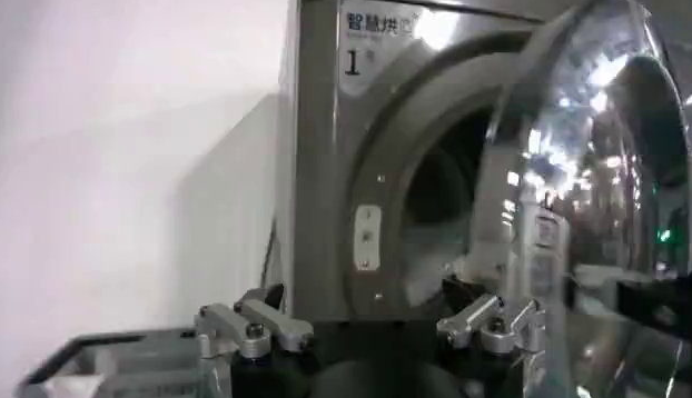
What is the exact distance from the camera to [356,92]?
465 mm

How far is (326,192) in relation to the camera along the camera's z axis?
463 millimetres

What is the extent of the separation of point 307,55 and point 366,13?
9.3 centimetres

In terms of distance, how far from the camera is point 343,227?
466 mm

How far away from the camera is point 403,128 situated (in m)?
0.49

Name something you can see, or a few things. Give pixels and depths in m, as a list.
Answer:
- dryer (328, 161): 0.463 m

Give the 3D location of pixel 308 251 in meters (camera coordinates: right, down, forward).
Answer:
(-0.046, 0.066, 0.460)

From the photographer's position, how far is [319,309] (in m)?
0.46

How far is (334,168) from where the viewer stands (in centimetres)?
46.3

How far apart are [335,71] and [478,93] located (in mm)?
207

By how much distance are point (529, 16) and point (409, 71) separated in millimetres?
207

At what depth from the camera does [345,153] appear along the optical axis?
464 millimetres

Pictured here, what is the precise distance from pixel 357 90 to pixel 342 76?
0.086 feet

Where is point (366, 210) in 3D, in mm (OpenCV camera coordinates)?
(27, 15, 477)

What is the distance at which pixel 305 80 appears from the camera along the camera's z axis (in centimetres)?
46.2
